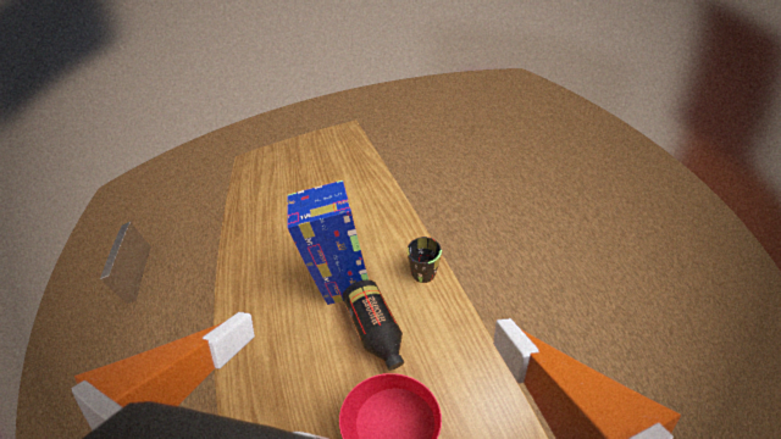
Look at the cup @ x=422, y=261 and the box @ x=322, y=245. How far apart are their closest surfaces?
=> About 0.081 m.
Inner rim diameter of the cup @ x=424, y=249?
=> About 0.060 m.
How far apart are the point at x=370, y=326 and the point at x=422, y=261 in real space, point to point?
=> About 0.203 m.
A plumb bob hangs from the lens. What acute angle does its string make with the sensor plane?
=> About 45°.
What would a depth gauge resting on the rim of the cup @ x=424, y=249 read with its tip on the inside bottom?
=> About 0.072 m.
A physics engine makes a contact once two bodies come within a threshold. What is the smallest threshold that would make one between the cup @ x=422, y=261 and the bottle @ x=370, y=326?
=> About 0.073 m.
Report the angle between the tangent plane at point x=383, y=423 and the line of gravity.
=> About 90°.
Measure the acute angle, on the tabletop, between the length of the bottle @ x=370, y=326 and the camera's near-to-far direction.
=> About 20°.
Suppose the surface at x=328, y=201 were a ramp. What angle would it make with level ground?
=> About 0°.
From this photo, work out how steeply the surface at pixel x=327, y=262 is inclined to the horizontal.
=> About 90°.
